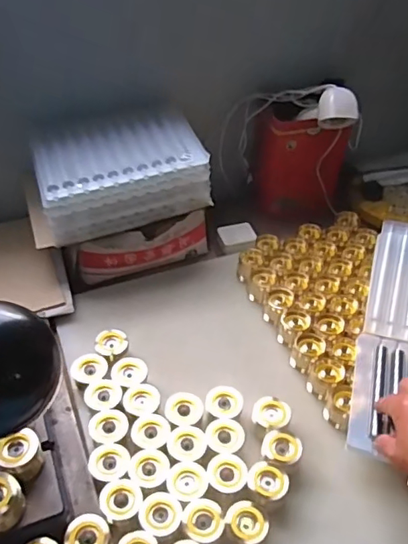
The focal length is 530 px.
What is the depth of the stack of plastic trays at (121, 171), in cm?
74.8
